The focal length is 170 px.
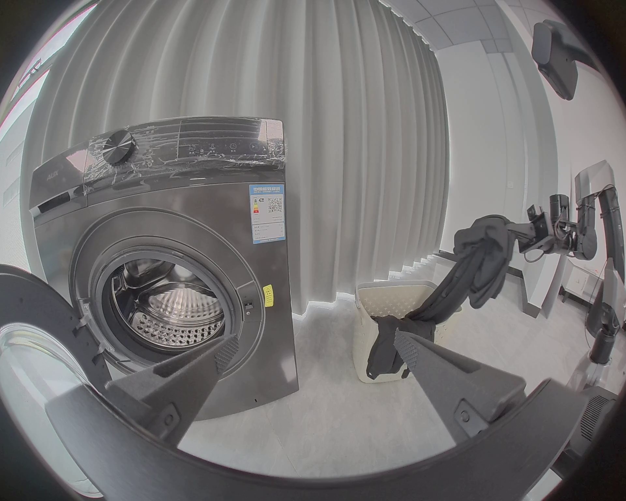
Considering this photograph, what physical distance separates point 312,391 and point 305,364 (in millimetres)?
136

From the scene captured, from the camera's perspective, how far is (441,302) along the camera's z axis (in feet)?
1.416

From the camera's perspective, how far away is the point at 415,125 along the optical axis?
1062 millimetres

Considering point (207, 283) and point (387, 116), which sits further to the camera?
point (387, 116)

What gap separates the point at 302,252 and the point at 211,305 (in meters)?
0.494

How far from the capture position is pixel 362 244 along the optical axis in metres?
1.170

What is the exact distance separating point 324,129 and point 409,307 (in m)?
0.988

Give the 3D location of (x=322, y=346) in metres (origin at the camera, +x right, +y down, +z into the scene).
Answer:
(0.052, 0.476, 0.773)

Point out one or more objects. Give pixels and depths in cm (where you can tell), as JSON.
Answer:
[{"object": "garment", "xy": [483, 255]}, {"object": "basket", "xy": [391, 297], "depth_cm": 69.2}]

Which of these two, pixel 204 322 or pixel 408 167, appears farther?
pixel 408 167

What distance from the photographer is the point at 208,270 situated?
293 millimetres

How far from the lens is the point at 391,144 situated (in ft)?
3.354

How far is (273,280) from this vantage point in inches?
13.97

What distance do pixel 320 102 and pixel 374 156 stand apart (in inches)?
18.76

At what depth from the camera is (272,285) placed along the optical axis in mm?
358

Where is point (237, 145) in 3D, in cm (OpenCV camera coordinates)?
(-12.7, -17.8, 24.4)

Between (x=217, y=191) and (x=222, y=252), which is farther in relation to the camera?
(x=222, y=252)

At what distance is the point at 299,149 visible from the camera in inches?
27.29
